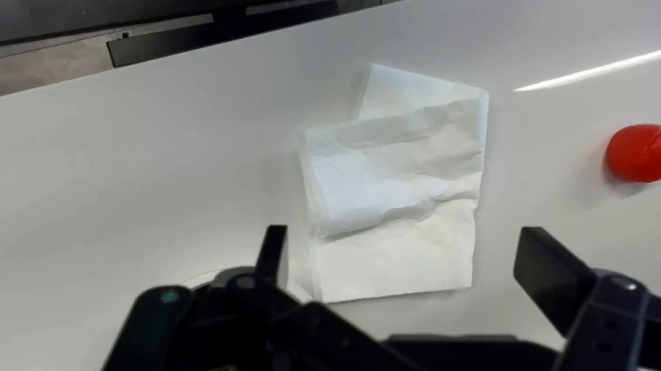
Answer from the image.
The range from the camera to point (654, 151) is 0.392 metres.
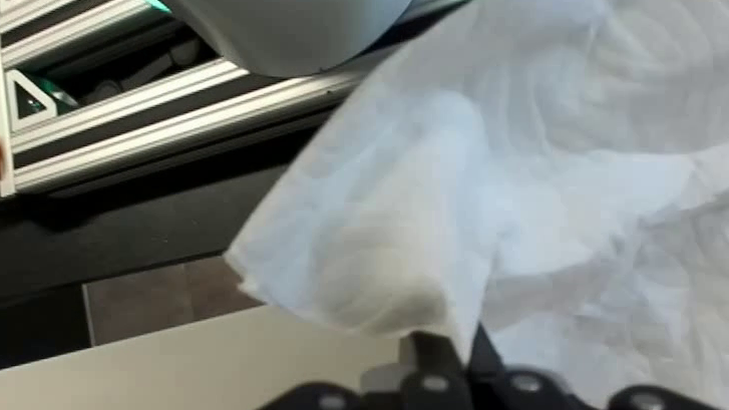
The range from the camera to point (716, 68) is 0.206 metres.
